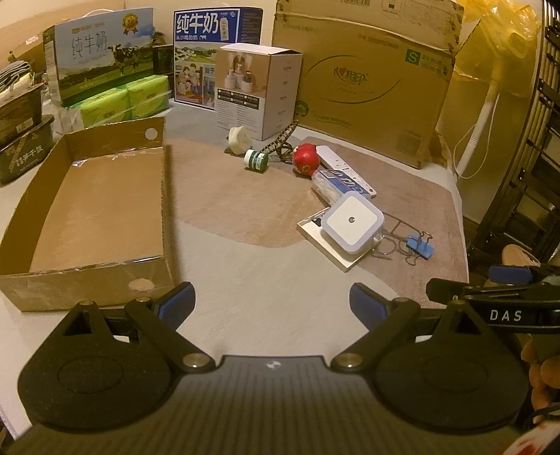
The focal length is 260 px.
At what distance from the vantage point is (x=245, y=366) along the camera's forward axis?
0.06 meters

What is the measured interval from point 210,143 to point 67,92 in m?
0.36

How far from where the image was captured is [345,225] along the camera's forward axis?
30.8 centimetres

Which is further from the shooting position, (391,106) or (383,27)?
(391,106)

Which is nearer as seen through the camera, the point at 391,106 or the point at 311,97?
the point at 391,106

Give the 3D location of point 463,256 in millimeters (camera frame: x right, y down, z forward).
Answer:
(306, 57, 334)

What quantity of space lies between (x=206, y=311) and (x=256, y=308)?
0.05 m

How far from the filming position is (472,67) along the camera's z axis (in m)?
0.57

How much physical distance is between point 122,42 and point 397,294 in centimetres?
73.6

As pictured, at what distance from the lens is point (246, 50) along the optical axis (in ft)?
1.36

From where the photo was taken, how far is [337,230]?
1.018 feet

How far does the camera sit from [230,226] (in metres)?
0.33

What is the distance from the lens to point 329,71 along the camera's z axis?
1.592 ft

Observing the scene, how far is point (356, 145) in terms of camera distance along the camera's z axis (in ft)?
1.84

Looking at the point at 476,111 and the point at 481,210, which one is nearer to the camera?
the point at 476,111

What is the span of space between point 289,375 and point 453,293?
0.17 m

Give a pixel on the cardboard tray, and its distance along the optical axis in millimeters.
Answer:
(87, 210), 313 millimeters

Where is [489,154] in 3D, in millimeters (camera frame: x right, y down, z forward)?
(863, -264, 742)
